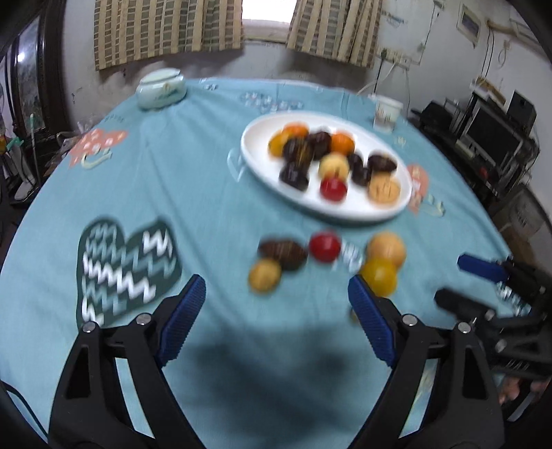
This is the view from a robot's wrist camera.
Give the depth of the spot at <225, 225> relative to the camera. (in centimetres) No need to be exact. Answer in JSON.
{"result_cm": 22}

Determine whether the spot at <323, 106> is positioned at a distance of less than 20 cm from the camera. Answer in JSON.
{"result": false}

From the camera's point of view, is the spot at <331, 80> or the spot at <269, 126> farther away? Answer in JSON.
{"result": "spot at <331, 80>"}

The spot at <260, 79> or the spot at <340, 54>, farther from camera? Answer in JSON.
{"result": "spot at <260, 79>"}

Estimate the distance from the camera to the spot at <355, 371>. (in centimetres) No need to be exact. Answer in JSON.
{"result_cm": 13}

